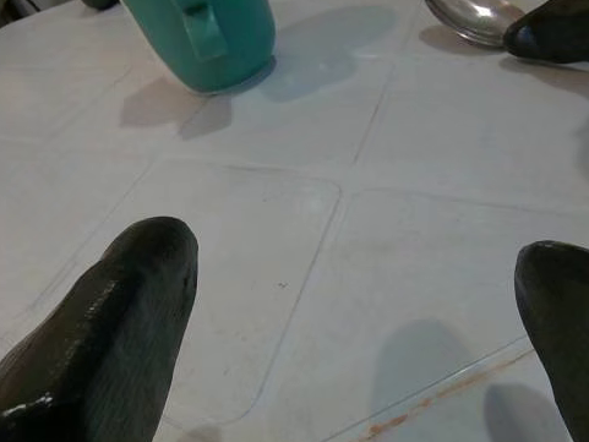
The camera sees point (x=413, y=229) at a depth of 7 inches.
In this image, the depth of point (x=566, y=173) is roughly 7 inches.
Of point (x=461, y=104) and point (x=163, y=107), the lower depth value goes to point (x=461, y=104).
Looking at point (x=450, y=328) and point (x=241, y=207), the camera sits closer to point (x=450, y=328).
